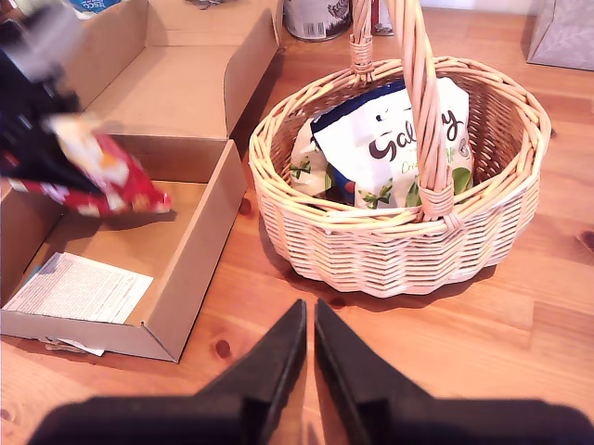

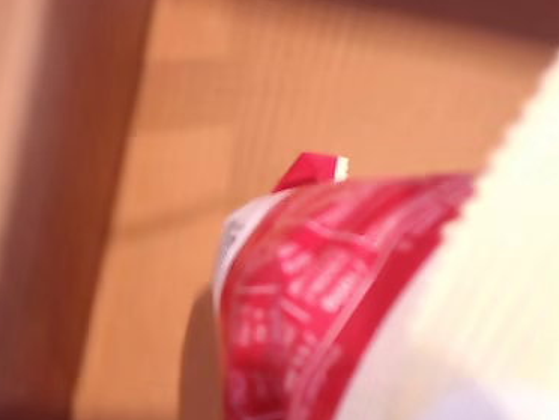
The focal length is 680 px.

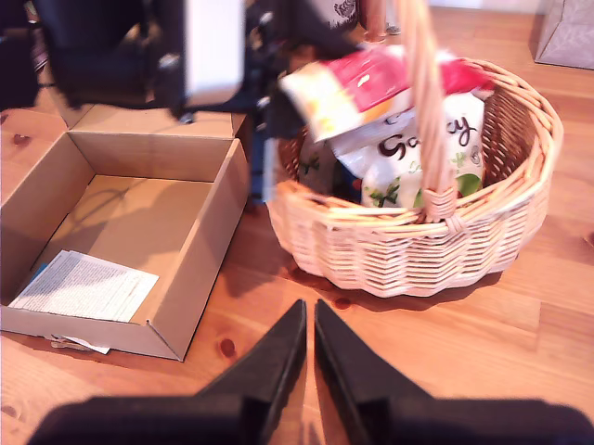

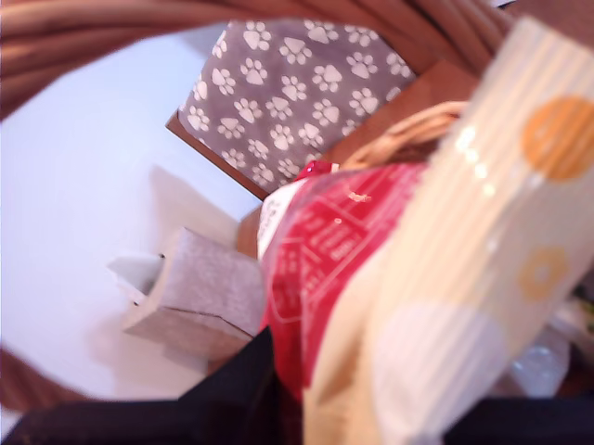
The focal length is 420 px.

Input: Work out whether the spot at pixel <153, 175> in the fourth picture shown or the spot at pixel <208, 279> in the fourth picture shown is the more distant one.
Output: spot at pixel <153, 175> in the fourth picture shown
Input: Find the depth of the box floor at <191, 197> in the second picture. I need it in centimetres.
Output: 19
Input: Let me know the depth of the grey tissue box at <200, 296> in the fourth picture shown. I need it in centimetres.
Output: 44
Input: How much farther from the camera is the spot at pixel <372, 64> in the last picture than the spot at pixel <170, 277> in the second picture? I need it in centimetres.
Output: 25
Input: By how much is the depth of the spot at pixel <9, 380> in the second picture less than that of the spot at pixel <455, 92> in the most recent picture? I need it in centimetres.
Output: 23
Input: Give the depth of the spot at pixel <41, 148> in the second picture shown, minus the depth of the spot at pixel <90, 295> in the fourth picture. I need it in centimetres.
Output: -36
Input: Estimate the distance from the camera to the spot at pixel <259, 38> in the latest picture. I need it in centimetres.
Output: 46
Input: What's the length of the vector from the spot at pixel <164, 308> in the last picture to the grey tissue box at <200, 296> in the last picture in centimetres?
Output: 4
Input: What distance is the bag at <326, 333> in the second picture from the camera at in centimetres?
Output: 7
